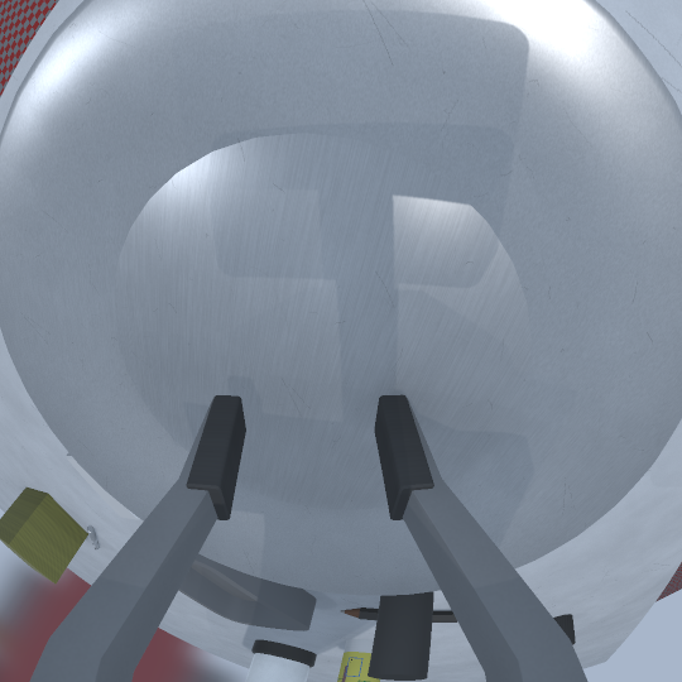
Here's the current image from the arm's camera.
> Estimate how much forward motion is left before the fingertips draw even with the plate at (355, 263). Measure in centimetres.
0.6
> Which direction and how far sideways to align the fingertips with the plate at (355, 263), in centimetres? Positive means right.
+1.0
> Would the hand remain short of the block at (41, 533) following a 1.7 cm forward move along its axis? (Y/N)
Y
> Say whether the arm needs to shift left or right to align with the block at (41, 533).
left
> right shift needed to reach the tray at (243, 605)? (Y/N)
N
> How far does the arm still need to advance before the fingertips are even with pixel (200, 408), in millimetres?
17
